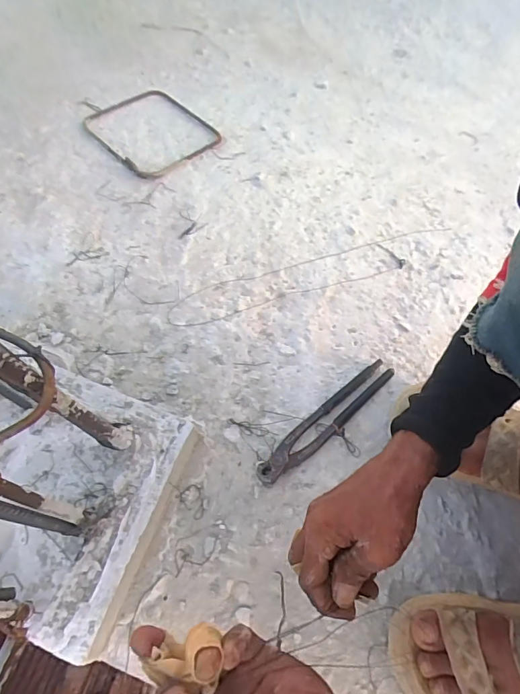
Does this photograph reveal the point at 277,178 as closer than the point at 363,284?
No

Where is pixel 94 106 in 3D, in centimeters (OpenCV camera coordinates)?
(-34.7, -50.4, 86.1)

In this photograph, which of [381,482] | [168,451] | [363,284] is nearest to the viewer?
[381,482]

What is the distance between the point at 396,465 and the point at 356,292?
34.7 centimetres

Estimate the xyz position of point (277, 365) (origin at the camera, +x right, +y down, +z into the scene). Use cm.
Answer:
(2.4, 2.5, 56.5)

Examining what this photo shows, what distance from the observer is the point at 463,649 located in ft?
1.26

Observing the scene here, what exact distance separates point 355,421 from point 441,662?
0.25m

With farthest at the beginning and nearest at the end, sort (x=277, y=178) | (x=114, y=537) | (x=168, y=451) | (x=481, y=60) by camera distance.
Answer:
(x=481, y=60)
(x=277, y=178)
(x=168, y=451)
(x=114, y=537)

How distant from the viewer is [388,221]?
2.237 feet

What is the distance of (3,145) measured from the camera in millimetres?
794

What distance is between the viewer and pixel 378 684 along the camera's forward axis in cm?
41.0

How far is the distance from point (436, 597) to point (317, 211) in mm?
566

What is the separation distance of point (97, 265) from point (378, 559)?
0.56 meters

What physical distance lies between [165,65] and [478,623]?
3.636ft

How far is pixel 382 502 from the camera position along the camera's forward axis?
0.32 meters

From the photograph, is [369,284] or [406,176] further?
[406,176]

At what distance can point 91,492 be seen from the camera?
42.5 cm

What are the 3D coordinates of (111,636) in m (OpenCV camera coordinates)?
(-0.153, 0.296, 0.421)

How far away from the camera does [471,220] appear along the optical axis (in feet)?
2.32

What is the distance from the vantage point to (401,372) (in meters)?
0.56

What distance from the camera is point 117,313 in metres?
0.60

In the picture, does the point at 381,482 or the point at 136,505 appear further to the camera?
the point at 136,505

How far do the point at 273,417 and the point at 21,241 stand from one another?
0.50 meters
